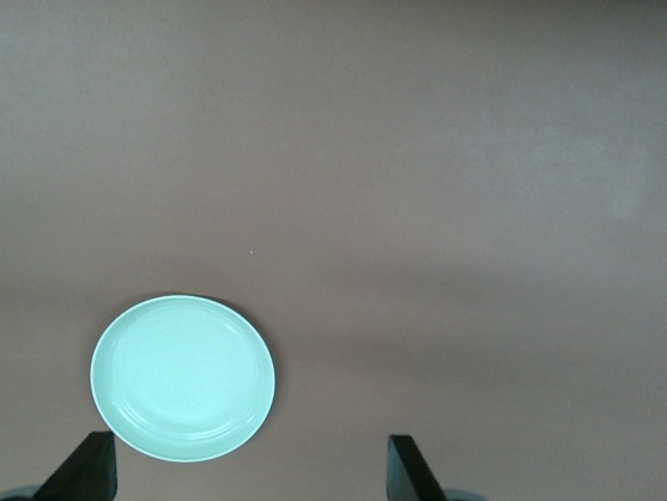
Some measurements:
Input: Ignore everything else; how wide is the plate?
Output: ~0.197 meters
Input: Estimate how far from the lens the plate is.
Output: ~0.524 meters
